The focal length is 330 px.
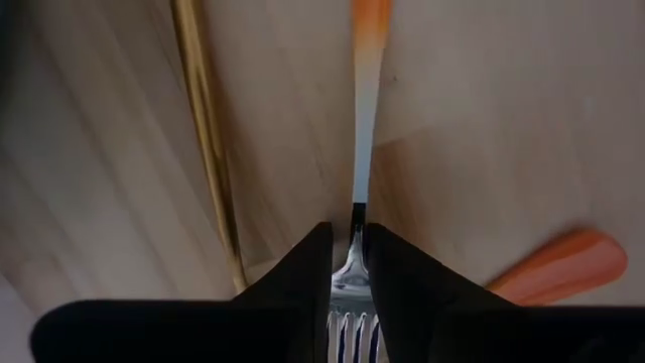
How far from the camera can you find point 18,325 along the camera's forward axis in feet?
0.43

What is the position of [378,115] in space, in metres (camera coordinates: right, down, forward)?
(0.016, -0.020, 0.094)

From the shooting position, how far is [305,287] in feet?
0.21

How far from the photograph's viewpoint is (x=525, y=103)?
0.298ft

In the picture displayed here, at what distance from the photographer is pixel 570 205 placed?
98 mm

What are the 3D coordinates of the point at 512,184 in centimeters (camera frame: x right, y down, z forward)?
(5.7, 0.0, 9.7)

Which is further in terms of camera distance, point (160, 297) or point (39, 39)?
point (160, 297)

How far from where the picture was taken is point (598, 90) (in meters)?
0.09

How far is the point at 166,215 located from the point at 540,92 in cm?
12.1

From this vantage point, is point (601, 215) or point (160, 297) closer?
point (601, 215)

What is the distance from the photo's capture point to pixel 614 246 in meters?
0.10

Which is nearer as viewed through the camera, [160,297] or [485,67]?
[485,67]

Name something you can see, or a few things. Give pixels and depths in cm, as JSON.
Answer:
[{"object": "loose gold utensil", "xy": [207, 131], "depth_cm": 9.8}, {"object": "orange-handled fork", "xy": [364, 131], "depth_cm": 9.5}]

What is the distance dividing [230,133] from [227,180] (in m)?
0.01

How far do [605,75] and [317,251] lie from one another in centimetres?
9.0

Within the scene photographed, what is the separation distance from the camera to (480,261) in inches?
4.16

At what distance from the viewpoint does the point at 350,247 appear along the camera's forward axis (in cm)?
10.4

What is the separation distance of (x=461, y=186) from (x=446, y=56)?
38mm
